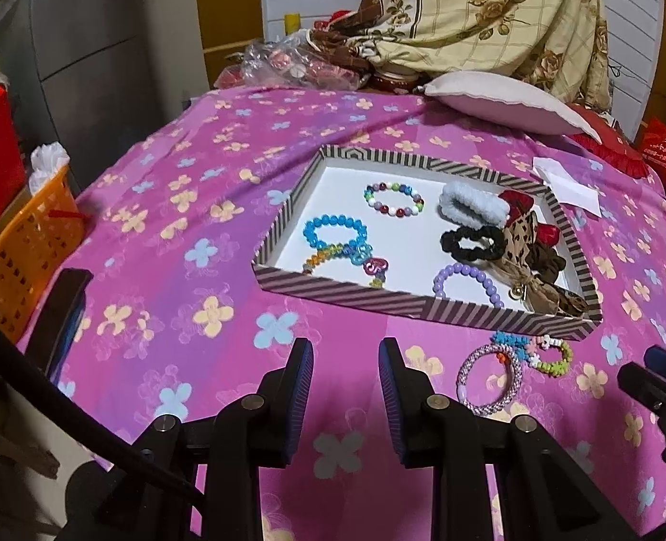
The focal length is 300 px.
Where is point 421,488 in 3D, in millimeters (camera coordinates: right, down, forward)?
(59, 151, 156)

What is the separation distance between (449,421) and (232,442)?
0.187 ft

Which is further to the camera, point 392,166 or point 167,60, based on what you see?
point 167,60

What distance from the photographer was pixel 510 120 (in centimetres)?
49.1

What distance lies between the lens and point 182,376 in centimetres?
21.6

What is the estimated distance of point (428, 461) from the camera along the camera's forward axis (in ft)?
0.21

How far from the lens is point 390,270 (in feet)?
0.92

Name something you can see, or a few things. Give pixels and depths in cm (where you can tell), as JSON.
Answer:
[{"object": "black scrunchie", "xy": [472, 242]}, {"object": "green-and-blue flower bracelet", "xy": [551, 355]}, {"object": "pink pillow", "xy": [505, 103], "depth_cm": 43.7}, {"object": "striped tray", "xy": [342, 291], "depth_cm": 23.8}, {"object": "orange basket", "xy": [27, 256]}, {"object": "pink sparkly bangle", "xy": [489, 379]}]

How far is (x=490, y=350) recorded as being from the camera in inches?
8.31

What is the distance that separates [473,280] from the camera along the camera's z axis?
269mm

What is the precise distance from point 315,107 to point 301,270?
47.6 cm

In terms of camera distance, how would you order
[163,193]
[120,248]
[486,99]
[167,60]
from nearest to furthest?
[120,248] < [163,193] < [486,99] < [167,60]

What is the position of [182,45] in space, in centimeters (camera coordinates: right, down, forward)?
(-79.2, -114.7, 102.6)

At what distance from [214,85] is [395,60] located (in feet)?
2.04

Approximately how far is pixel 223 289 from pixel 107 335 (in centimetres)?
14.6

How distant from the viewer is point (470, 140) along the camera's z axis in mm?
488

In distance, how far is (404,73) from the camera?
0.75m

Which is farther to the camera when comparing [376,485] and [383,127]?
[383,127]
